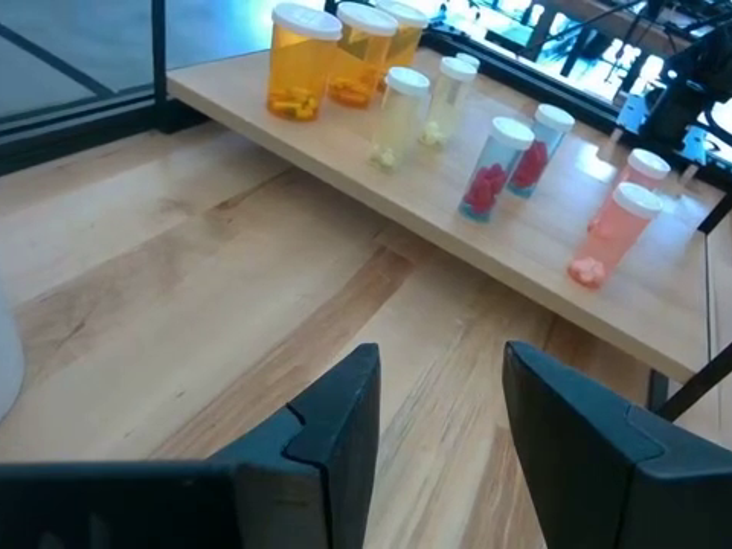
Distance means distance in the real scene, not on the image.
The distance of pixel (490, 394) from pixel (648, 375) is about 12.4 cm.
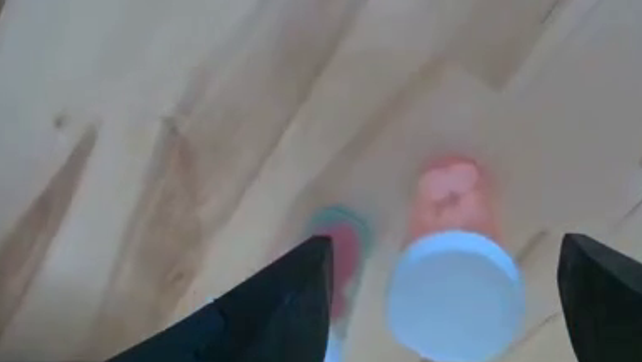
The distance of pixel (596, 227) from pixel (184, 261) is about 13.2 cm.
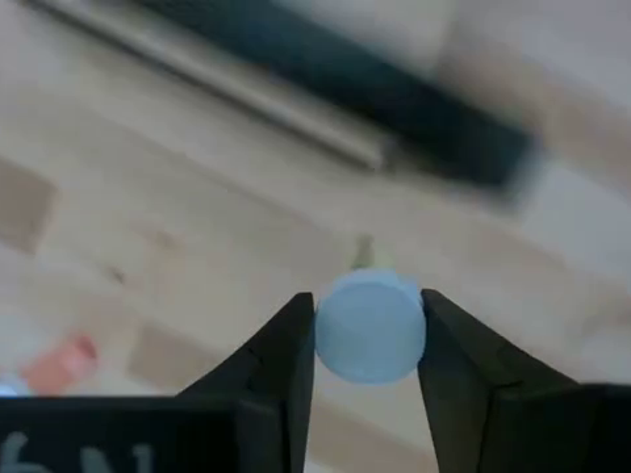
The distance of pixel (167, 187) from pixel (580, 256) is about 23.6 cm.
